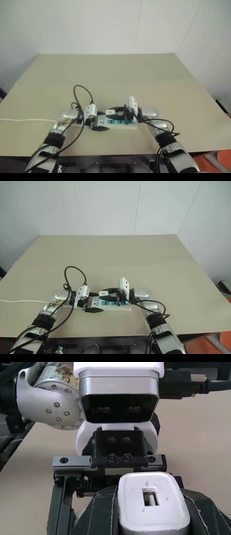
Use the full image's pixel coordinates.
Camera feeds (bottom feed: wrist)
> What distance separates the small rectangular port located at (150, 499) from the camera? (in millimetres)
82 millimetres
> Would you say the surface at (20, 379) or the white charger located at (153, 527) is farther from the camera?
the surface at (20, 379)
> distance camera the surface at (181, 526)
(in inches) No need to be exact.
3 inches
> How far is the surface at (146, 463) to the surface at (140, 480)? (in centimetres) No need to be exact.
7 centimetres
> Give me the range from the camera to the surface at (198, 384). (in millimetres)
144 millimetres
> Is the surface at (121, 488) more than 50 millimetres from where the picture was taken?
yes
